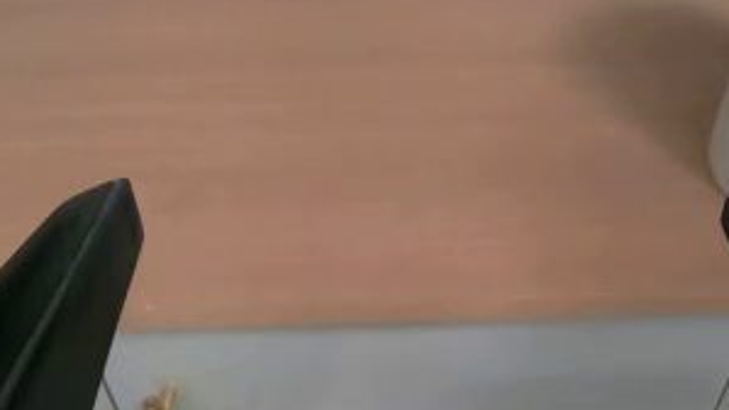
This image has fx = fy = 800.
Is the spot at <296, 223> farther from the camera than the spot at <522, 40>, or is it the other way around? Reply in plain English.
It's the spot at <522, 40>.
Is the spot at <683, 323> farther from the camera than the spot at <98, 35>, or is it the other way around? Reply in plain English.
It's the spot at <98, 35>.
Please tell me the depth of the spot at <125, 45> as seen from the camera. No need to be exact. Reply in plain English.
66 cm or so.
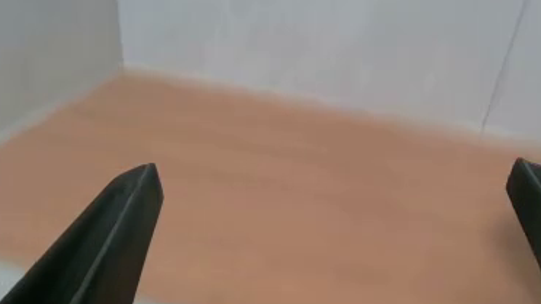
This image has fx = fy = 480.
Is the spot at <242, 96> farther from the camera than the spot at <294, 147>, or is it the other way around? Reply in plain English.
It's the spot at <242, 96>.
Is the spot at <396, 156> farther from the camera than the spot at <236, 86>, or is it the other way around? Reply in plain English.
It's the spot at <236, 86>.
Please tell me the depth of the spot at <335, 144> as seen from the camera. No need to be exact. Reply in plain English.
83 cm or so.
